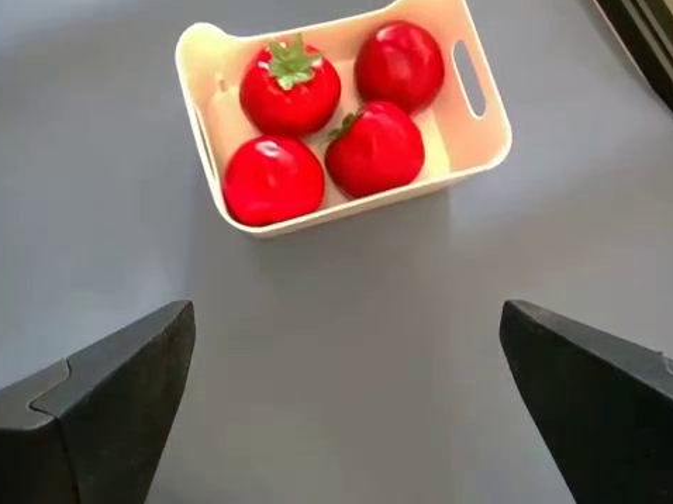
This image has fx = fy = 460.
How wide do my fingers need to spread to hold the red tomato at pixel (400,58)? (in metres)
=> 0.064 m
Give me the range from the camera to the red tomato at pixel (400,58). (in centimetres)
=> 31.8 cm
